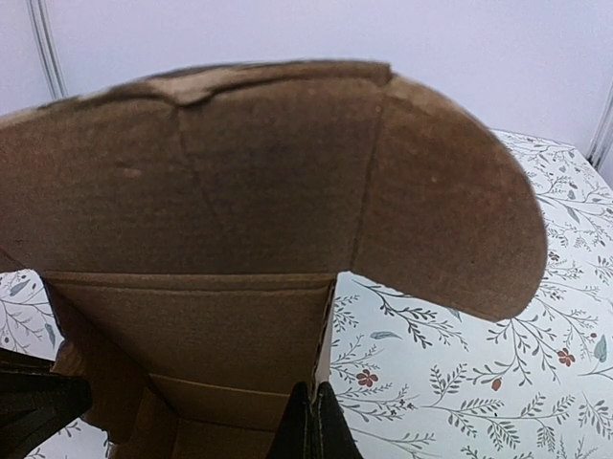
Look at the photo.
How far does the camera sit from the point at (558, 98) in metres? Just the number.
0.452
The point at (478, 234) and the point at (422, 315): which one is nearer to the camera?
point at (478, 234)
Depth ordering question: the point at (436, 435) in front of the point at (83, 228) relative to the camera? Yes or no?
no
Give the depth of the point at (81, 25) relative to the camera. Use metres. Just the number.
0.477
